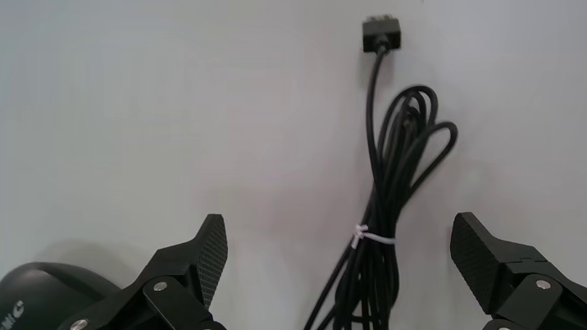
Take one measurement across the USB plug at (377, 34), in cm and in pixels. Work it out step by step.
Actual size: about 1.7 cm
Endpoints: (362, 34), (400, 34)
Apparent size = 400 - 362 = 38 px
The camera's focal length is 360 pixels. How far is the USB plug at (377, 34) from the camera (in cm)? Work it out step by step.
Depth = focal length * actual size / apparent size = 360 * 1.7 / 38 = 16.1 cm
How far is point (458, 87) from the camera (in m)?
0.168
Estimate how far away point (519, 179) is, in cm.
16.2
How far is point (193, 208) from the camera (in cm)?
19.6
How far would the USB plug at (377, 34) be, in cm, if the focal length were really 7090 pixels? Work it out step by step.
Depth = focal length * actual size / apparent size = 7090 * 1.7 / 38 = 317.2 cm
